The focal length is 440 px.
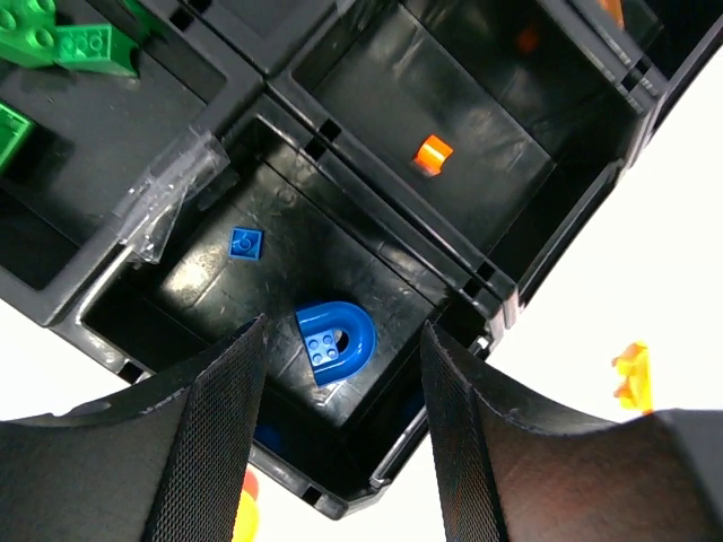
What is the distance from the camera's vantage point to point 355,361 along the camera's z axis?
25.0 centimetres

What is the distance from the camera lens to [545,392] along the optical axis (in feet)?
0.971

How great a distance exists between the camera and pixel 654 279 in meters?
0.307

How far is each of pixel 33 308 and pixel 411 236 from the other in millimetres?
142

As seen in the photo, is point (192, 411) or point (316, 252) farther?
point (316, 252)

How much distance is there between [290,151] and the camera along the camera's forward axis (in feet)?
0.580

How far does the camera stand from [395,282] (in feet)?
0.869

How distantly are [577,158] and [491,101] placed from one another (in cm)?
6.2

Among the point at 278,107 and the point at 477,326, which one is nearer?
the point at 278,107

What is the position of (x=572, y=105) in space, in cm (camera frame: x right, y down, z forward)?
(11.1, -8.8, 23.0)

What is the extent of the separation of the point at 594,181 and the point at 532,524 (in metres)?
0.229

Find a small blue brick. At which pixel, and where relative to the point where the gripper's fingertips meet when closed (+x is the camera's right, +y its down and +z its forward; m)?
(245,242), offset (-0.055, -0.035, 0.088)

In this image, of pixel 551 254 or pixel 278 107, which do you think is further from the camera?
pixel 551 254

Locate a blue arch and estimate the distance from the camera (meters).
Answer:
(333, 340), 0.240 meters

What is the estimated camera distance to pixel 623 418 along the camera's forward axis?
12.23 inches

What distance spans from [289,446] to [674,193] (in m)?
0.303

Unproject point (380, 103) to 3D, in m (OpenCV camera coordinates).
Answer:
(0.012, -0.099, 0.255)

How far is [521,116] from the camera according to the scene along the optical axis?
0.267 m

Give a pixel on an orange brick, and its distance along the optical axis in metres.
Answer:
(429, 153), 0.252 metres

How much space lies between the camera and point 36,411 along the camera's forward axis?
23.2 cm
